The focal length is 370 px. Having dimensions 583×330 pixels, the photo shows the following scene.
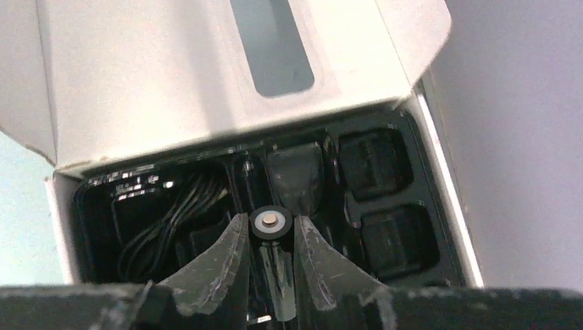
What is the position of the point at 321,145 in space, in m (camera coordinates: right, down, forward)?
(0.022, -0.014, 0.277)

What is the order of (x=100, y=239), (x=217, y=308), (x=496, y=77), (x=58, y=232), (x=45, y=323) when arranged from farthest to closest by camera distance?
(x=496, y=77), (x=100, y=239), (x=58, y=232), (x=217, y=308), (x=45, y=323)

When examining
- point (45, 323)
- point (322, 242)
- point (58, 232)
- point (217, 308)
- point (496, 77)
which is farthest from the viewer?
point (496, 77)

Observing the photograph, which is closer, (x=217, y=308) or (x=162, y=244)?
(x=217, y=308)

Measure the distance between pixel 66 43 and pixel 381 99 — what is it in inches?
9.12

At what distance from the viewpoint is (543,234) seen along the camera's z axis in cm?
29.1

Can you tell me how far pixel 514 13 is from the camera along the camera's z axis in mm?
284

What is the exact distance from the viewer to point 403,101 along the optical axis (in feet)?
0.943

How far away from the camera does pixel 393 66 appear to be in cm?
28.8

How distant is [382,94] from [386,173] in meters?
0.060

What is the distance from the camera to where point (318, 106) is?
269 mm

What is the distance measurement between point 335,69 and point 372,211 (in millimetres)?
110

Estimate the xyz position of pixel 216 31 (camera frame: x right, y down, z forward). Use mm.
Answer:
(-56, -99, 272)

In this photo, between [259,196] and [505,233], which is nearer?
[259,196]

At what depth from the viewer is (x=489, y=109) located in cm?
32.4

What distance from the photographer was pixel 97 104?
0.244 m

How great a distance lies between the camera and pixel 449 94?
369mm

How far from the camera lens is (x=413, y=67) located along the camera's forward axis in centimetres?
27.6

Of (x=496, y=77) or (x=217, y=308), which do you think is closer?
(x=217, y=308)

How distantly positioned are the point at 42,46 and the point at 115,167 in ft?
0.334

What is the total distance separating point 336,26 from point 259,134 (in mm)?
107

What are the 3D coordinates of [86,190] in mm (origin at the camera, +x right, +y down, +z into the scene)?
(-137, 17, 235)

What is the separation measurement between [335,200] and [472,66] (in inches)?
7.17
